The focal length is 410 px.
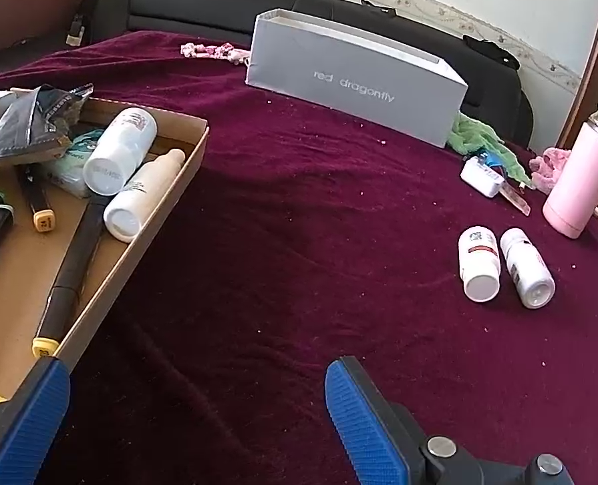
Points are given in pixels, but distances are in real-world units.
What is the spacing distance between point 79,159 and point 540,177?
606 millimetres

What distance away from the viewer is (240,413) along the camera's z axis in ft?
0.564

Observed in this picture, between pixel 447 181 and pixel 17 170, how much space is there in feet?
1.398

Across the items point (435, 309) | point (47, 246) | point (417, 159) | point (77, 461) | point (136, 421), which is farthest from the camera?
point (417, 159)

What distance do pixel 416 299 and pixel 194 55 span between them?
0.511 meters

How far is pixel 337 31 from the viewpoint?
620 millimetres

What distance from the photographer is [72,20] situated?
134.2 centimetres

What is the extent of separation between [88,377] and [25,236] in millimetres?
104

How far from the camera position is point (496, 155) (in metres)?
0.555

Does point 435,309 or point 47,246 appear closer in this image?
point 47,246

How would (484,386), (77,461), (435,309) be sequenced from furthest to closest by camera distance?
(435,309)
(484,386)
(77,461)

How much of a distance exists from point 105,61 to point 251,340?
1.506ft

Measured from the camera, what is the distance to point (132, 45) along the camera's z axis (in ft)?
1.894

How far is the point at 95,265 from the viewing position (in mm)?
204

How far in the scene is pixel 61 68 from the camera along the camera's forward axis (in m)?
0.391

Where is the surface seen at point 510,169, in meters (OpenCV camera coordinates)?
(0.320, -0.106, 0.547)

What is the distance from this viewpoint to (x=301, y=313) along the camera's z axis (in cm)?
23.2

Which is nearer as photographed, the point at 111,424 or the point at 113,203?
the point at 111,424

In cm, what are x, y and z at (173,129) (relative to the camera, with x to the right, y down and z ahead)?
(-9.6, -9.1, 30.8)

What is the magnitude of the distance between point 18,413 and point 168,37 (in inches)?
28.62

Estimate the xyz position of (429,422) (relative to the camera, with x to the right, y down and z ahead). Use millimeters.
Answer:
(74, 93, 198)

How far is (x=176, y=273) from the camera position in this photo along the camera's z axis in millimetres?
227

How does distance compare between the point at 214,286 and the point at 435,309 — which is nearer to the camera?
the point at 214,286
